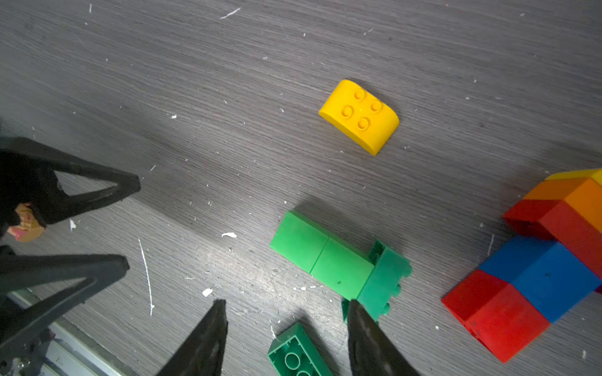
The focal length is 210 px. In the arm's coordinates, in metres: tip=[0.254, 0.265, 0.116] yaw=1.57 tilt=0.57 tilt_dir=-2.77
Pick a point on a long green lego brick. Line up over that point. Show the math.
Long green lego brick: at (299, 239)
Where the gripper would land: (312, 266)
Offset right in the picture ≈ -0.010 m
Offset up in the picture ≈ 0.018 m
Picture right, in the arm's axes = (cos(yaw), sin(yaw)) = (cos(1.57), sin(1.57)) = (0.001, 1.000)
Picture up, in the arm's axes = (-sin(yaw), cos(yaw)) = (-1.000, 0.001)
Move = offset right × picture right + offset up × picture up = -0.010 × (0.001, 1.000) + 0.018 × (-1.000, 0.001) = (-0.018, -0.010) m
New position = tip + move = (0.254, 0.265) + (-0.018, -0.010) = (0.236, 0.255) m
Distance to move = √((-0.018)² + (-0.010)²) = 0.021 m
Lined up before moving (within 0.02 m)? 0.021 ≥ 0.02, so no
